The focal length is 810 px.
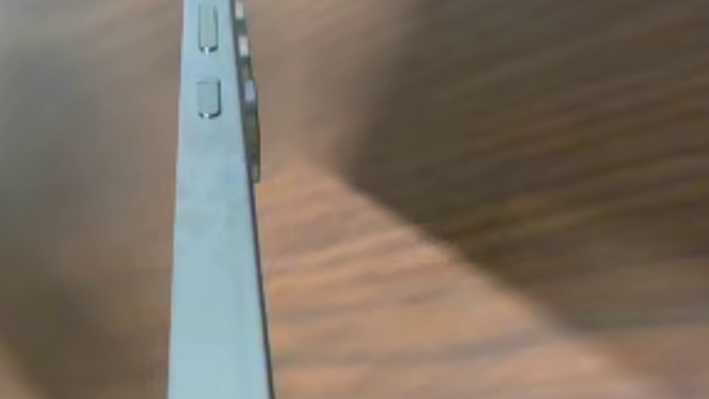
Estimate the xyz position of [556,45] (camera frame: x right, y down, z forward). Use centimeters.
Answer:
(5.1, -4.0, 22.6)

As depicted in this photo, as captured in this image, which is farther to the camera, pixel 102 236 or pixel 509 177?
pixel 102 236

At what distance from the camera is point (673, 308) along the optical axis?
19.7 centimetres

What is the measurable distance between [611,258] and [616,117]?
35mm

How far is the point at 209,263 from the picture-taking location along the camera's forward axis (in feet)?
0.305

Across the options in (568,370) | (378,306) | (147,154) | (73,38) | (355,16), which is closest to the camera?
(568,370)

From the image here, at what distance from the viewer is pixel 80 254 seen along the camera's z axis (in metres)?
0.295

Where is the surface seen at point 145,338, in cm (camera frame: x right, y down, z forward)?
(-7.3, 4.8, 27.0)

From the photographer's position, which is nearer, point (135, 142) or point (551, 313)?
point (551, 313)

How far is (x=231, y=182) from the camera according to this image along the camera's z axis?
10.3cm

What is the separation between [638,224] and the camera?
0.205m

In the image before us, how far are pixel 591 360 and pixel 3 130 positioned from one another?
25.8cm

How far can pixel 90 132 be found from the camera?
30.7 centimetres

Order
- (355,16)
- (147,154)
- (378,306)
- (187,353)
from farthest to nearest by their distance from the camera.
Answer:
(147,154) → (355,16) → (378,306) → (187,353)

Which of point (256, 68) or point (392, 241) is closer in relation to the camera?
point (392, 241)

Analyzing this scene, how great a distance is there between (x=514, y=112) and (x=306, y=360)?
0.299 ft

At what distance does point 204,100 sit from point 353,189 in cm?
12.9

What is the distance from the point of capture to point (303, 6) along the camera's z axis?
0.884ft

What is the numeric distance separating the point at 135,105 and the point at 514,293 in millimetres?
161

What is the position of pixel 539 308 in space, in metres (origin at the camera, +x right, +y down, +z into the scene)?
(0.045, 0.027, 0.211)

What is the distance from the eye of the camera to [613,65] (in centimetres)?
21.7

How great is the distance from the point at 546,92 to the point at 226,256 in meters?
0.149

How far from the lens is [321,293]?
0.241 meters
